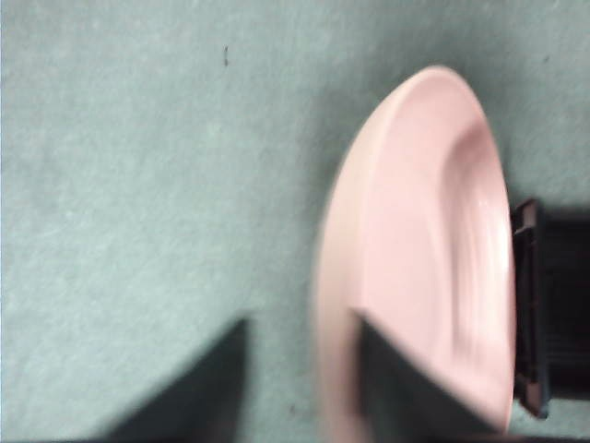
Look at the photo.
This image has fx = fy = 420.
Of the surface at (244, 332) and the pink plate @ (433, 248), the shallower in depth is the surface at (244, 332).
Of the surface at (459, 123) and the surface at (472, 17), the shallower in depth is the surface at (459, 123).
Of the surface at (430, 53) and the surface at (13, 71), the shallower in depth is the surface at (430, 53).
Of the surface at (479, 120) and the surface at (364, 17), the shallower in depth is the surface at (479, 120).
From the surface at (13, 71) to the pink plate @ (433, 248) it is 37 cm.
